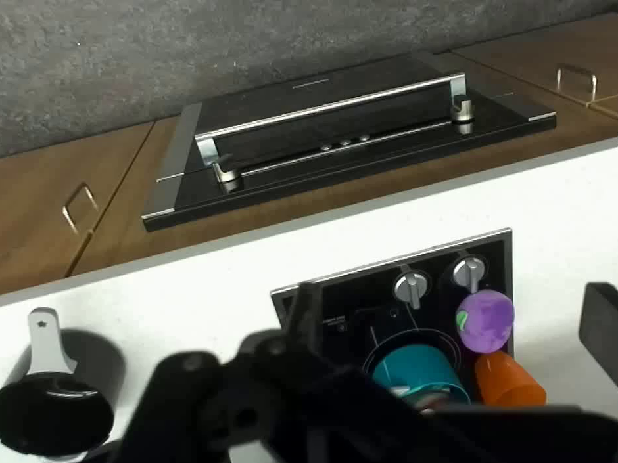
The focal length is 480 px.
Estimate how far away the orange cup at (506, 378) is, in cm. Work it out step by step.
Physical size ≈ 7.6 cm
Edges: (476, 378), (532, 378)
Apparent size = 532 - 476 = 56 px
Depth = focal length × physical size / apparent size = 480 × 7.6 / 56 = 65.1 cm
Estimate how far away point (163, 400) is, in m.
0.096
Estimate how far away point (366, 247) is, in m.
0.555
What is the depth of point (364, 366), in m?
0.644
